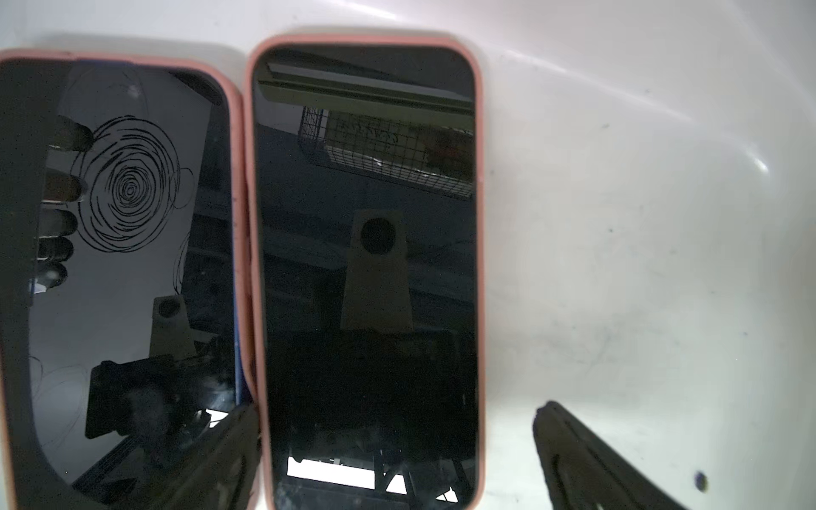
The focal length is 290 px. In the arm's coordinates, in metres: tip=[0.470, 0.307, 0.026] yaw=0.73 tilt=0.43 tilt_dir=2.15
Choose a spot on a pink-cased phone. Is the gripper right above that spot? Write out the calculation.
Pink-cased phone: pixel (327, 38)
Going straight down, the gripper lands at: (401, 413)
Gap right in the picture ≈ -0.026 m
Gap up in the picture ≈ 0.116 m
Picture right, in the arm's axes = (cos(yaw), sin(yaw)) = (cos(0.73), sin(0.73)) = (0.745, 0.667)
Picture up, in the arm's axes = (-sin(yaw), cos(yaw)) = (-0.667, 0.745)
Move = gap right * picture right + gap up * picture up = -0.026 * (0.745, 0.667) + 0.116 * (-0.667, 0.745) = (-0.097, 0.069) m
Goal = tip + move = (0.470, 0.307) + (-0.097, 0.069) = (0.373, 0.376) m
Distance to move = sqrt((-0.097)^2 + 0.069^2) = 0.119 m
Lined up (within 0.02 m)? 0.119 >= 0.02, so no
